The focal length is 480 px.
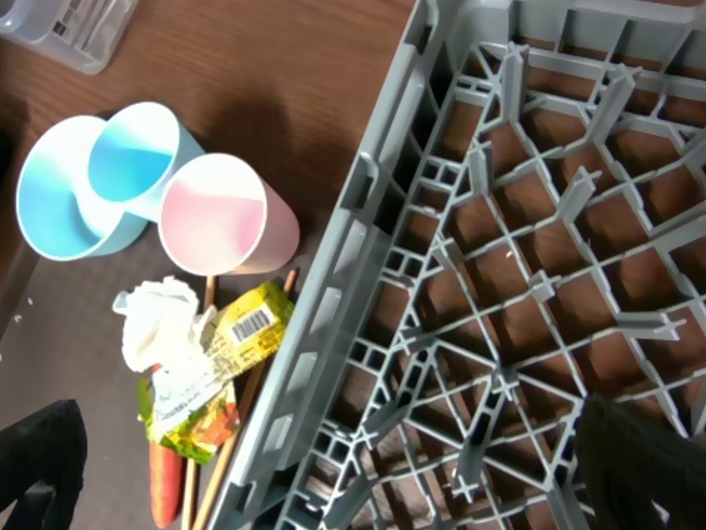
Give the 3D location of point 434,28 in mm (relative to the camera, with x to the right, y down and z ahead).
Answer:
(46, -135, 275)

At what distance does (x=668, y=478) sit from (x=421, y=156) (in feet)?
0.919

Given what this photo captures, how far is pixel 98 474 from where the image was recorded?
389 millimetres

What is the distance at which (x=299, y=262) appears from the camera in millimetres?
362

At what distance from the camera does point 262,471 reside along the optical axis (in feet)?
0.907

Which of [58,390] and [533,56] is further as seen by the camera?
[58,390]

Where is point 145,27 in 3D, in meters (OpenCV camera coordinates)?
(-0.193, -0.221, 0.436)

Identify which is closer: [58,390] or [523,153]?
[523,153]

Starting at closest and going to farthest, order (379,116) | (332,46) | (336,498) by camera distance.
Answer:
(336,498) < (379,116) < (332,46)

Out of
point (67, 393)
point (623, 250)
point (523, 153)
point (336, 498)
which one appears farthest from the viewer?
point (67, 393)

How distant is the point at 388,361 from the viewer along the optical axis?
1.058 ft

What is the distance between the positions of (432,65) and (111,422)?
369mm

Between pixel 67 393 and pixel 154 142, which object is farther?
pixel 67 393

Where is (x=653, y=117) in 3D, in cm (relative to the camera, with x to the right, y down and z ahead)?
(18.1, -8.9, 29.5)

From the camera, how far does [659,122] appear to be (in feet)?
0.961

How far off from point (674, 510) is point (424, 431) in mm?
253

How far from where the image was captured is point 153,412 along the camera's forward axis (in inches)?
12.52

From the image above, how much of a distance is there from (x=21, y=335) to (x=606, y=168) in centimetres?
49.9

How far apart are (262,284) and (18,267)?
0.886 feet

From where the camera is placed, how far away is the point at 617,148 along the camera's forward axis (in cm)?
30.9

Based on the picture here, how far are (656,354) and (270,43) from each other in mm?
358

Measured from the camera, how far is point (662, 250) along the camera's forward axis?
0.925 feet

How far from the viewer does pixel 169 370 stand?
0.327 m
